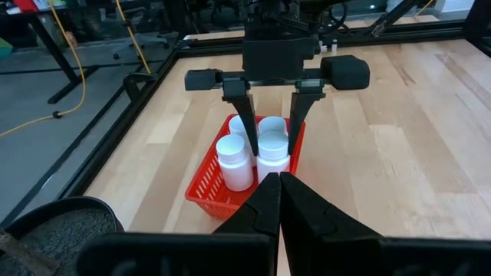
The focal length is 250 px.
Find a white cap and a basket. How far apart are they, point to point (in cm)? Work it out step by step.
White cap: at (273, 140), depth ≈ 29.1 cm
Basket: at (205, 186), depth ≈ 30.7 cm
Offset in the image plane ≈ 10.0 cm
Depth offset = 30.7 - 29.1 = 1.6 cm
Total distance = sqrt(offset in the image plane^2 + depth offset^2) = sqrt(10.0^2 + 1.6^2) = 10.1 cm
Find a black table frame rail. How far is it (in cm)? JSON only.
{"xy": [469, 29], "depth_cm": 56.8}
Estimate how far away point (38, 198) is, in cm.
155.1
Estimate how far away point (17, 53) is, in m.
3.78
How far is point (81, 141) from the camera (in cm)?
192.7
